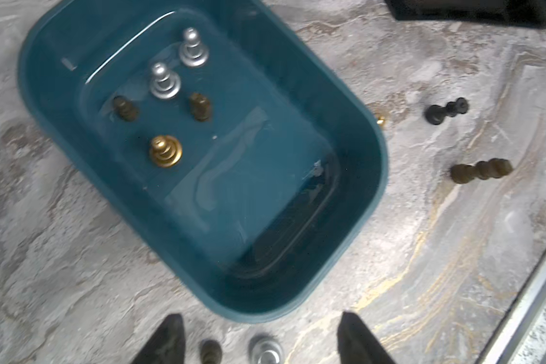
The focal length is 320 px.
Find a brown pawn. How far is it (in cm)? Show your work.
Pixel: (498, 168)
Edge pixels: (450, 175), (512, 166)
Apparent size = √((512 - 450)² + (175 - 166)²) = 63 px
True size ≈ 5.1 cm
Depth = focal length · true size / apparent size = 320 · 5.1 / 63 = 25.9 cm
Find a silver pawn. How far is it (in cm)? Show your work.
Pixel: (192, 51)
Edge pixels: (182, 34), (200, 65)
Apparent size = √((200 - 182)² + (65 - 34)²) = 36 px
True size ≈ 3.1 cm
Depth = focal length · true size / apparent size = 320 · 3.1 / 36 = 27.6 cm
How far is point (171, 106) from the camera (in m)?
0.273
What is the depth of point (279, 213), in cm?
26.8
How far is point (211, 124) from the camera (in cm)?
27.4
